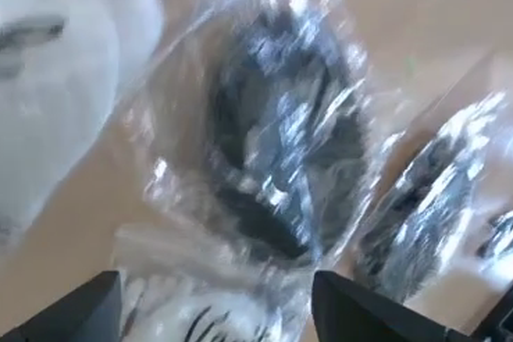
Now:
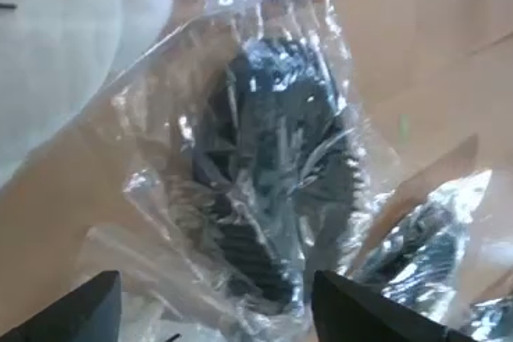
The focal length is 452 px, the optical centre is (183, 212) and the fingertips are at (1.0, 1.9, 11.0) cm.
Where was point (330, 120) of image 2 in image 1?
[334, 82]
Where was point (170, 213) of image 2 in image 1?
[188, 205]
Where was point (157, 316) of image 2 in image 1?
[189, 291]
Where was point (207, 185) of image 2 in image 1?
[219, 175]
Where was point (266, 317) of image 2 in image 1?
[287, 275]
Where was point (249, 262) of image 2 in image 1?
[267, 231]
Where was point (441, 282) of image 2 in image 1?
[459, 206]
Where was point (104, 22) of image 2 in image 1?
[102, 54]
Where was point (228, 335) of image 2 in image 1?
[256, 296]
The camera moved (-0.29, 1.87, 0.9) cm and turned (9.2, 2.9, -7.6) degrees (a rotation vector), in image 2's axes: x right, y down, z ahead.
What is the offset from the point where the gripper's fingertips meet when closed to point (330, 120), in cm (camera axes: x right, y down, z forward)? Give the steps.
Match in image 1: (334, 82)
Lens distortion: small
With the camera's turn undone = (334, 82) rotated by (-9.2, -2.9, 7.6) degrees = (315, 177)
Disparity in y = 177 - 120 = 57 px
Pixels from centre = 177 - 212 = -35 px
Depth = (focal length × move down - pixels from centre × move ahead) / disparity = (452 × 1.87 - (-35) × 0.9) / 57 = (845.24 - (-31.5)) / 57 = 876.74 / 57 = 15.4 cm
Right of the camera = (x - centre x) × depth / focal length = (330 - 183) × 15.4 / 452 = 5.0 cm
Down from the camera = (y - centre y) × depth / focal length = (120 - 212) × 15.4 / 452 = -3.1 cm
From the fingertips = (right, down, depth) - fingertips = (5.0, -3.1, 15.4) - (1.0, 1.9, 11.0) = (4.0, -5.0, 4.4) cm
Between the fingers? no
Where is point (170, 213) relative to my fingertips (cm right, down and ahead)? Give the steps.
Match in image 1: (188, 205)
Lens distortion: small
With the camera's turn undone = (188, 205) rotated by (-9.2, -2.9, 7.6) degrees = (161, 277)
Disparity in y = 277 - 213 = 64 px
Pixels from centre = 277 - 212 = 65 px
Depth = (focal length × move down - pixels from centre × move ahead) / disparity = (452 × 1.87 - 65 × 0.9) / 64 = (845.24 - 58.5) / 64 = 786.74 / 64 = 12.3 cm
Right of the camera = (x - centre x) × depth / focal length = (170 - 183) × 12.3 / 452 = -0.4 cm
Down from the camera = (y - centre y) × depth / focal length = (213 - 212) × 12.3 / 452 = 0.0 cm
From the fingertips = (right, down, depth) - fingertips = (-0.4, 0.0, 12.3) - (1.0, 1.9, 11.0) = (-1.4, -1.9, 1.3) cm
Between the fingers? no
